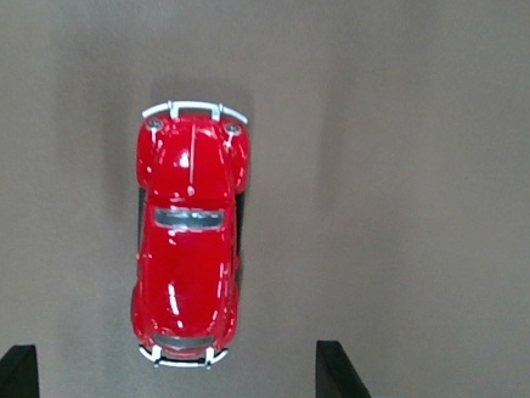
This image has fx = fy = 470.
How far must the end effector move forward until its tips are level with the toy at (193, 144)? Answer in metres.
0.023 m
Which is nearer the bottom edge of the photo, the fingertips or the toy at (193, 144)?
the fingertips
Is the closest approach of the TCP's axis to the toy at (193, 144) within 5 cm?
no
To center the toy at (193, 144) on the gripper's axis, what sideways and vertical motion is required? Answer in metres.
0.004 m right / 0.072 m up
